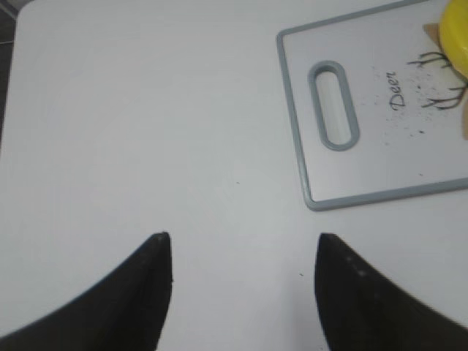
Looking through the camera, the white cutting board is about 14.1 inches away.
